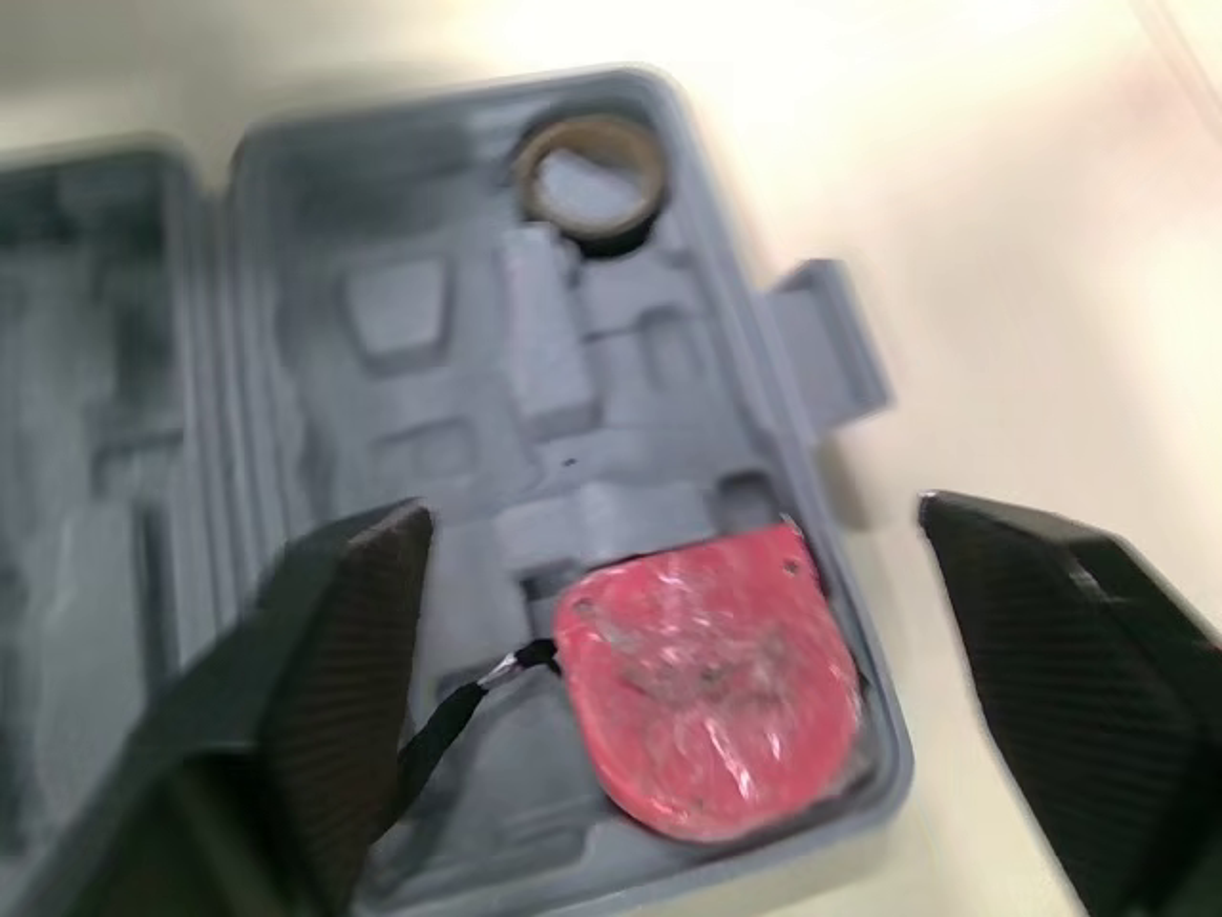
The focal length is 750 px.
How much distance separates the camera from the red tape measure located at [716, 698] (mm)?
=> The camera sees the red tape measure located at [716, 698] at a depth of 150 mm.
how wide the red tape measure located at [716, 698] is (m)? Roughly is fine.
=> Edge to edge, the red tape measure located at [716, 698] spans 0.06 m.
